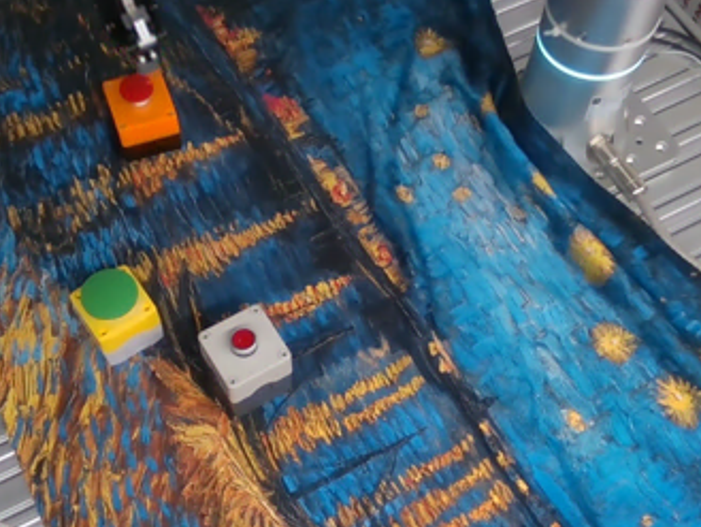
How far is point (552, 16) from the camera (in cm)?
105.4
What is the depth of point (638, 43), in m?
1.048
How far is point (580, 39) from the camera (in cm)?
104.0
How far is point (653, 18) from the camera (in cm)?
102.2
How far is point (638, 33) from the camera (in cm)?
102.9
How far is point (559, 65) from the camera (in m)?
1.087
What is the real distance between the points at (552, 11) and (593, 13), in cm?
5.8
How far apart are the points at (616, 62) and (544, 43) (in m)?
0.083
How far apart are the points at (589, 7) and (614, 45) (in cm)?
5.8
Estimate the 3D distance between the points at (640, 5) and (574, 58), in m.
0.097
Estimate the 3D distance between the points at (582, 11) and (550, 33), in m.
0.062
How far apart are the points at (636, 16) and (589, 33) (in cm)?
5.0
